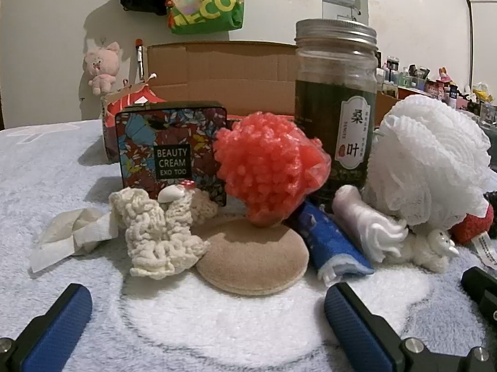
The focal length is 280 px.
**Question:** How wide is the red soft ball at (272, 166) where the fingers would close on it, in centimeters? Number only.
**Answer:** 4.4

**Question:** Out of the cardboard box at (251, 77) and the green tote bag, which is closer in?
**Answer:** cardboard box

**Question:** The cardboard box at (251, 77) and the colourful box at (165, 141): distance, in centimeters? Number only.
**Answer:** 36.8

